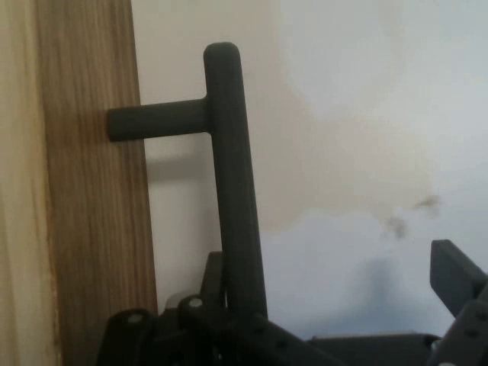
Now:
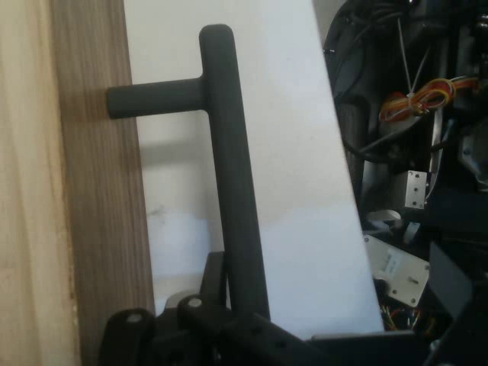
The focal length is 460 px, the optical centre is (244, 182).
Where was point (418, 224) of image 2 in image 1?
out of view
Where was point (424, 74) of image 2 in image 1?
out of view
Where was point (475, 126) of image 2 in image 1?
out of view
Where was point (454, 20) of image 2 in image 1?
out of view
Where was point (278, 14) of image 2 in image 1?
out of view
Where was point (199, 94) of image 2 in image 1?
moved
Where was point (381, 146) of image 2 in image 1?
out of view
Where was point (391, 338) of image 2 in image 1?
on the gripper
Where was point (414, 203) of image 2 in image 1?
out of view
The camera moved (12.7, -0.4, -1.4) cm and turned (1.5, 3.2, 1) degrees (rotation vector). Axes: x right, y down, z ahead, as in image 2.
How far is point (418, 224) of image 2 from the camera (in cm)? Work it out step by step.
Match in image 1: out of view, so can't triangulate
Depth ≈ 60.3 cm
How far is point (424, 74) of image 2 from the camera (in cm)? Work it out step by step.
Match in image 1: out of view, so can't triangulate
Depth ≈ 53.3 cm
